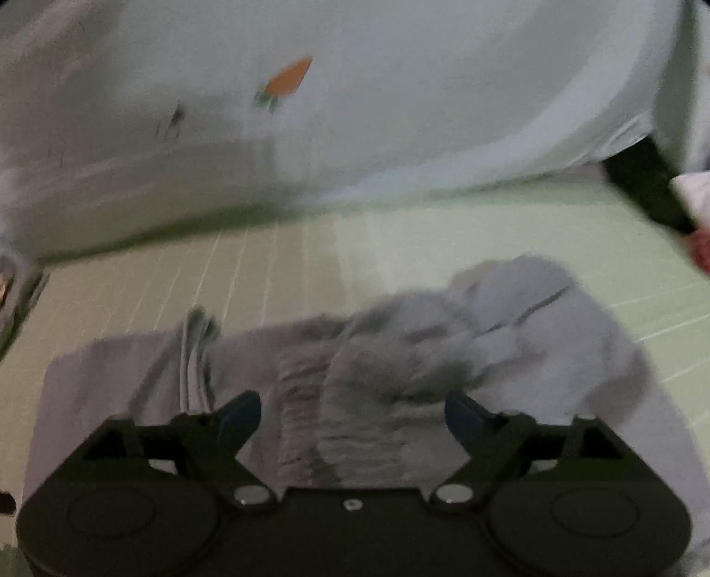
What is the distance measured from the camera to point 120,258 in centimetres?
46.9

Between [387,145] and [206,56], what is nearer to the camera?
[206,56]

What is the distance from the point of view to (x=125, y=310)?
359 mm

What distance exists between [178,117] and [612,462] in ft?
1.47

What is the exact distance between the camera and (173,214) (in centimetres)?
42.6

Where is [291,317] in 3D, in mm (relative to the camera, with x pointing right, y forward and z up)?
(-59, 319, -27)

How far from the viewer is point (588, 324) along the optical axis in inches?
8.85

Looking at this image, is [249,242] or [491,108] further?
[249,242]

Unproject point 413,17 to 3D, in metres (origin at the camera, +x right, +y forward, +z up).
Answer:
(0.059, 0.267, 0.278)

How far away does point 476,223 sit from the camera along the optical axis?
16.26 inches

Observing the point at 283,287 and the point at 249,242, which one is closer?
the point at 283,287

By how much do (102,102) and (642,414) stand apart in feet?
1.98

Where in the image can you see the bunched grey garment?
(395,373)

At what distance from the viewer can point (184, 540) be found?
37 mm

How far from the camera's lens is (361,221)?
44.2 cm

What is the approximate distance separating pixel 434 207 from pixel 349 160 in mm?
134

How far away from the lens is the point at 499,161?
17.20 inches

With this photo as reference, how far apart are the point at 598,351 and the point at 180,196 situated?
0.49 m
